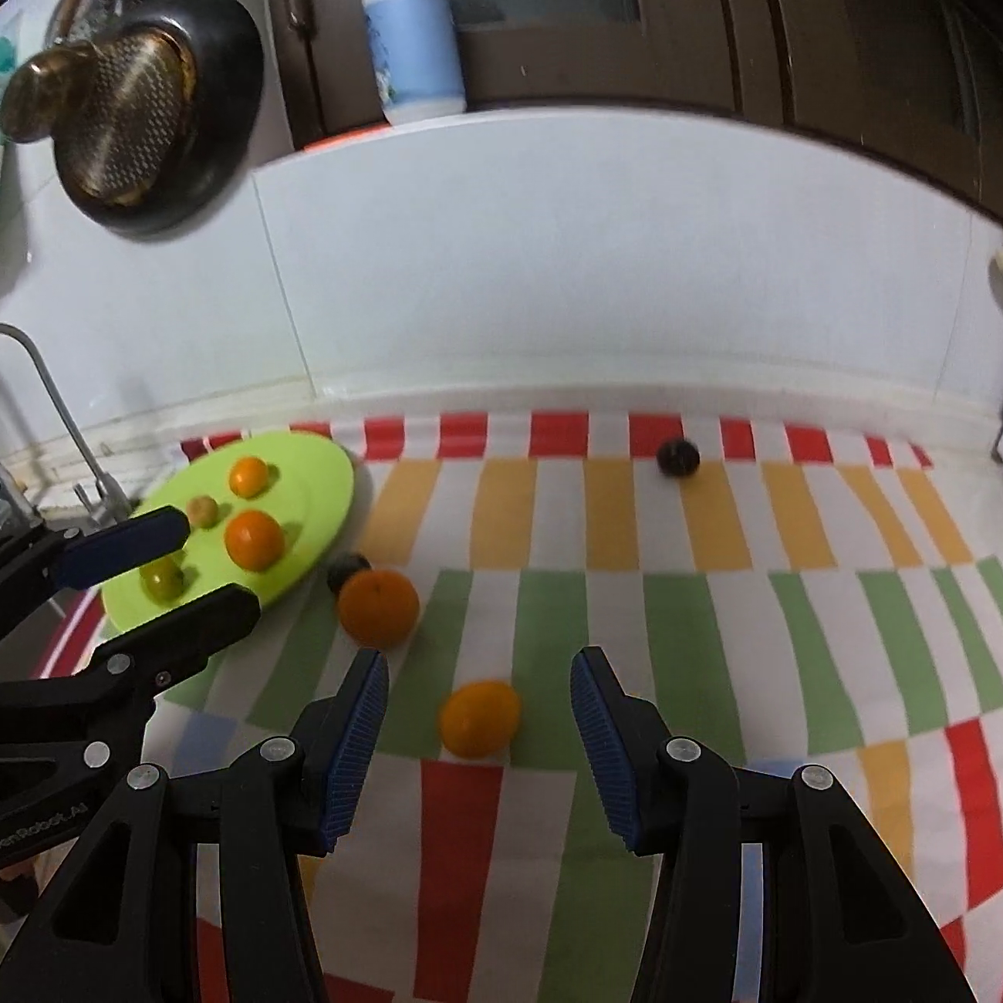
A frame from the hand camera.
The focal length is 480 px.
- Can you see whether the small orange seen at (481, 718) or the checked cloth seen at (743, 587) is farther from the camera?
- The checked cloth.
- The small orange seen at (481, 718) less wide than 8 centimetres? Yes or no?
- Yes.
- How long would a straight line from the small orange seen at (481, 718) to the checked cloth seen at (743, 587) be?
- 0.164 metres.
